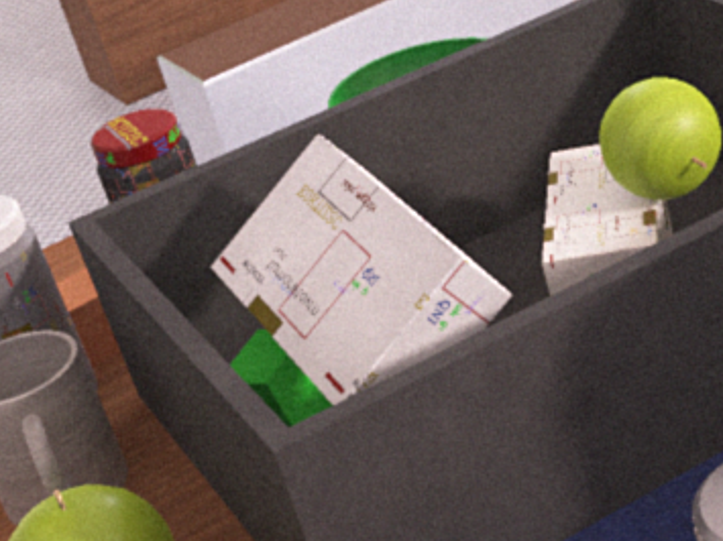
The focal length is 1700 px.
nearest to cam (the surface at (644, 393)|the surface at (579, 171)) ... The surface at (644, 393)
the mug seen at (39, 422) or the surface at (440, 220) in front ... The mug seen at (39, 422)
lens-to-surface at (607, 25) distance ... 105.7 cm
